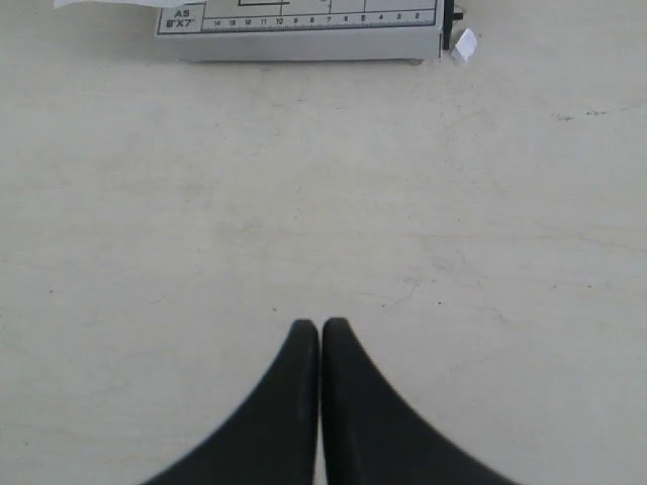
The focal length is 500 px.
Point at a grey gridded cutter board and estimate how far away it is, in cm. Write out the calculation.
Location: (212, 29)
Opposite edges: (157, 30), (441, 30)
Span in pixels = 441 - 157 = 284 px
Real span ≈ 17.5 cm
Depth = focal length × real span / span in pixels = 500 × 17.5 / 284 = 30.8 cm
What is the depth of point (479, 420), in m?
0.267
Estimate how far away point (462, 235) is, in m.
0.287
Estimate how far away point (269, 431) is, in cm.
7.2
